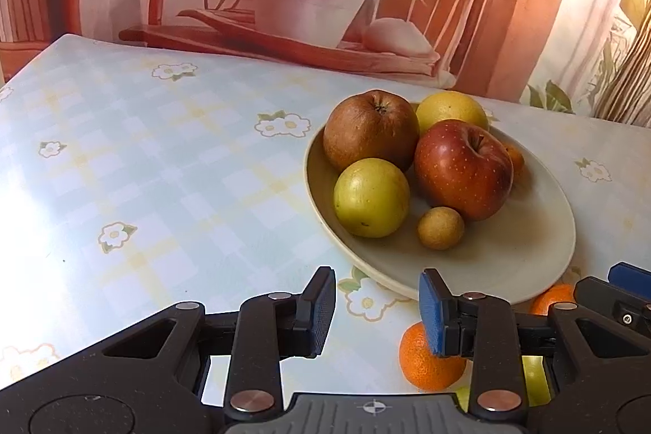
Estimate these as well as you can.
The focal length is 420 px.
**Question:** How much jaw opening does the yellow fruit @ (x=372, y=194) require?
**Answer:** 43mm.

**Question:** Does the width of the red apple @ (x=462, y=166) exceed 40mm?
**Answer:** Yes.

**Question:** Okay, the tangerine @ (x=428, y=372) versus the beige plate @ (x=512, y=255): which one's closer to the camera?
**Answer:** The tangerine.

**Question:** Determine the distance from the red apple @ (x=462, y=166) to the beige plate @ (x=512, y=255).
**Answer:** 76mm.

